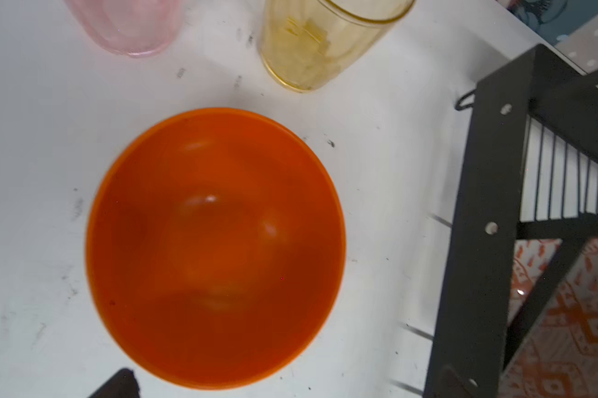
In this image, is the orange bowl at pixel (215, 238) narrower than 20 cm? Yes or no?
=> Yes.
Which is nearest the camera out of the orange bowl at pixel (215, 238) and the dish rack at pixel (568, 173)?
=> The orange bowl.
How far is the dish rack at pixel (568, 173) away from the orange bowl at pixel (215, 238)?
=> 35.2 cm.
